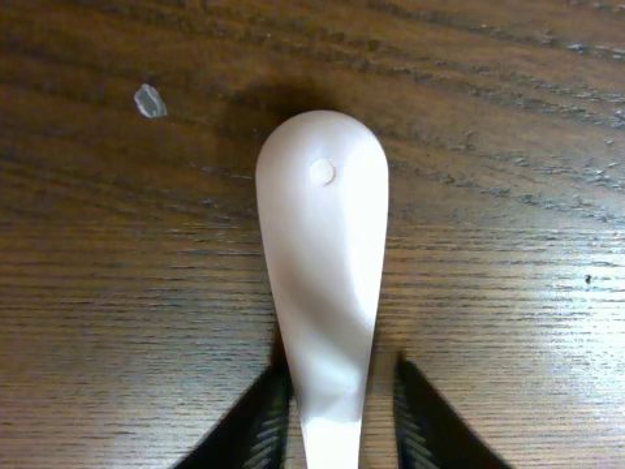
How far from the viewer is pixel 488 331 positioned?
9.0cm

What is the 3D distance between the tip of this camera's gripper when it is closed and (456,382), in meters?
0.027

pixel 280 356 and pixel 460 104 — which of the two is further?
pixel 280 356

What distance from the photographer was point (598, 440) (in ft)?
0.343

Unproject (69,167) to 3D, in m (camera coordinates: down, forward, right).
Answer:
(-0.012, 0.077, -0.042)

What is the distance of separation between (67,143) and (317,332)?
0.055m

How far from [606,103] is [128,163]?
0.272 ft

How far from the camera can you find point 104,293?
0.089m

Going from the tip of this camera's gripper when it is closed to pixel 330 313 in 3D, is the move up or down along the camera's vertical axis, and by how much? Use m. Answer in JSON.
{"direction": "up", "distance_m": 0.019}

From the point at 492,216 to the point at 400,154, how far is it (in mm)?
22

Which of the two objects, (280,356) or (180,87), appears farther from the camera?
(280,356)

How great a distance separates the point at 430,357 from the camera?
0.307ft

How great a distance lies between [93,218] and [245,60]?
4.1 centimetres

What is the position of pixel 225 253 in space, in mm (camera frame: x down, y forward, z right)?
(4, 83, -17)

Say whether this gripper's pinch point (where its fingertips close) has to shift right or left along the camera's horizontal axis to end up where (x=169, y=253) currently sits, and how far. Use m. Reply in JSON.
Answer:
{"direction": "left", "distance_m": 0.034}

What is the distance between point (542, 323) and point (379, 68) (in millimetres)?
64

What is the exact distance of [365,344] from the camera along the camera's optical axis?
84mm

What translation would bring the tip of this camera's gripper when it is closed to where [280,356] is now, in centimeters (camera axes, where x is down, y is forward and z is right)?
(-0.7, 0.0, -1.3)

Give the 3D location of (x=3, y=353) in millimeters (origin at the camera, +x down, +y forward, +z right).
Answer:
(26, 97, -67)

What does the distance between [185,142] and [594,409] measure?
112mm

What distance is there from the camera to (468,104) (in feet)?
0.227

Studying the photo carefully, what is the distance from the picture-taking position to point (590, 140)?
71mm

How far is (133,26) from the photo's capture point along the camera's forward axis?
6.6cm

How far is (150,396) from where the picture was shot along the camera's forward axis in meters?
0.101

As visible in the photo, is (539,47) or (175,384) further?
(175,384)
